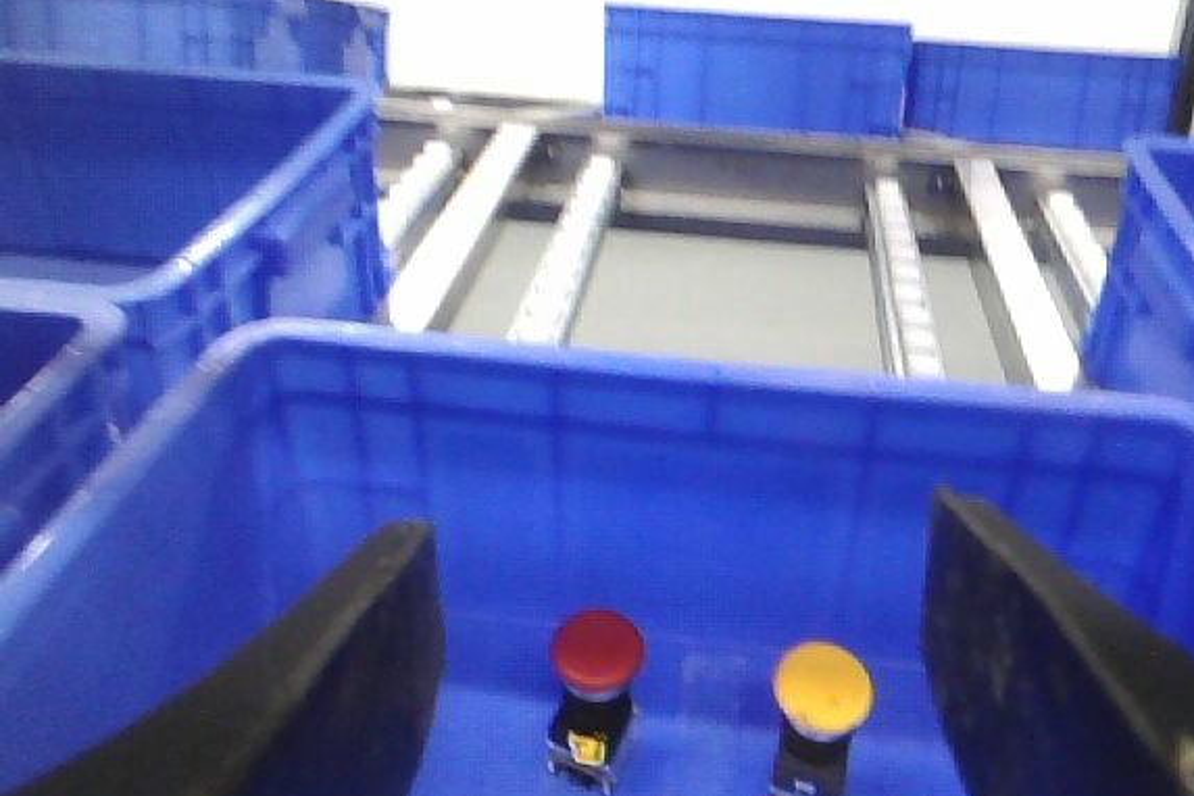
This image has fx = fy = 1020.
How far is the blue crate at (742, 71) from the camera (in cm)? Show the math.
Real span ~ 42.1 cm
Edge pixels: (605, 62), (903, 82)
Span in pixels = sqrt((903 - 605)**2 + (82 - 62)**2) = 299 px
Distance = focal length * real span / span in pixels = 1020 * 42.1 / 299 = 143.6 cm
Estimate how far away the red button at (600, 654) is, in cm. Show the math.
Real span ~ 3.7 cm
Edge pixels: (566, 620), (628, 682)
Span in pixels = sqrt((628 - 566)**2 + (682 - 620)**2) = 88 px
Distance = focal length * real span / span in pixels = 1020 * 3.7 / 88 = 42.9 cm
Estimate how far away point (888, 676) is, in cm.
50.9
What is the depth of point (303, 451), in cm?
48.4
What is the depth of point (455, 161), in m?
1.101
